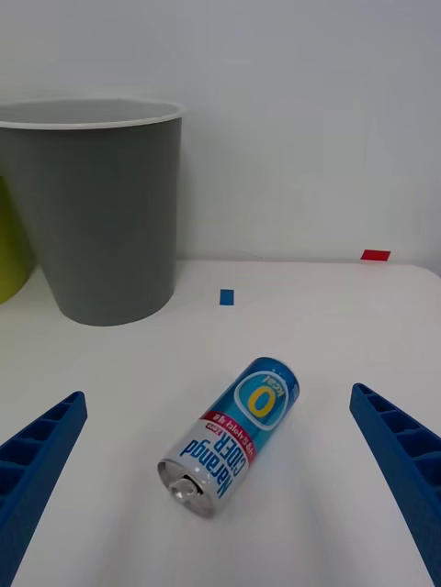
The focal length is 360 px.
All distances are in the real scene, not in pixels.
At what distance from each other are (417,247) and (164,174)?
42.8 centimetres

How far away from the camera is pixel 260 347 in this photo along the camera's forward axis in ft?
1.356

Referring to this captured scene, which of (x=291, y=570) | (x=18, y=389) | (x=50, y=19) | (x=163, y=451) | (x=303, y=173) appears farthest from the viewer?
(x=303, y=173)

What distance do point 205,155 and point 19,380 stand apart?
0.361 metres

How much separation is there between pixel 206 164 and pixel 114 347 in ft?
0.918

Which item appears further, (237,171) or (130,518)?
(237,171)

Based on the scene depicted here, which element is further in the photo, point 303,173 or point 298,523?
point 303,173

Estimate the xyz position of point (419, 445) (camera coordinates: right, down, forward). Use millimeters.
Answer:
(62, 46, 110)

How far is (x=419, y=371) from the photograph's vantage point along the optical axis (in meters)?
0.385

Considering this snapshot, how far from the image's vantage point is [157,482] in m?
0.281

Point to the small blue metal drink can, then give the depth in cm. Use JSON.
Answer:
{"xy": [231, 435], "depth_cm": 26.1}

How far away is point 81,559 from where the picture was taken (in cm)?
23.7

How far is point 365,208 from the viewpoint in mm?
539

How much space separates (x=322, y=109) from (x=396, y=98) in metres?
0.092

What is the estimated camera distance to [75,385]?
0.361 meters

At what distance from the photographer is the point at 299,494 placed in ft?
0.901

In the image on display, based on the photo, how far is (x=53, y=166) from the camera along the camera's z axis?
1.026ft

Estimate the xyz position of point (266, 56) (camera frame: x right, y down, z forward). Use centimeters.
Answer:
(6.0, -28.8, 42.8)
